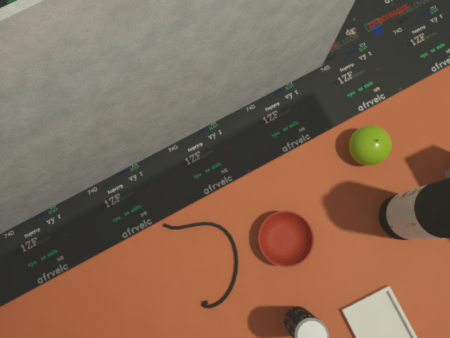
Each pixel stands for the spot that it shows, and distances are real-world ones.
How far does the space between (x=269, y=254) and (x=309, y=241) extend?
0.08 metres

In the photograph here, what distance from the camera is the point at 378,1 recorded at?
1.74 metres

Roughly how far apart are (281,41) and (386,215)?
0.69 m

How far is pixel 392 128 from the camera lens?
823 mm

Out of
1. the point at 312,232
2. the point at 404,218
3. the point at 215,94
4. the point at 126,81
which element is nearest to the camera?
the point at 404,218

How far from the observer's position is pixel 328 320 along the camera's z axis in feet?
2.47

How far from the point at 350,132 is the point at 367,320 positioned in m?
0.36

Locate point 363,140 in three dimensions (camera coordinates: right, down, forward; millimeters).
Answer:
(256, -53, 752)

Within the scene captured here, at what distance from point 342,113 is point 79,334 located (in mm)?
1280

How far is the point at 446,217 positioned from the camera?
55.5 cm

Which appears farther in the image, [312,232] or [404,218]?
[312,232]

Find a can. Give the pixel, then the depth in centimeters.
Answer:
(304,324), 62.6 centimeters

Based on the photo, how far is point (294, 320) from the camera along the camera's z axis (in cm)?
66.7

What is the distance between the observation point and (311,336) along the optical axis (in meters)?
0.62

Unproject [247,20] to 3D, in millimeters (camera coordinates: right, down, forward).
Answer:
(57, -370, 1015)

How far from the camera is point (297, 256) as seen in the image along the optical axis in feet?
2.50

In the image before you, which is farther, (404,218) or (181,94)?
(181,94)

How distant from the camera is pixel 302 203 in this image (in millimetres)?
796
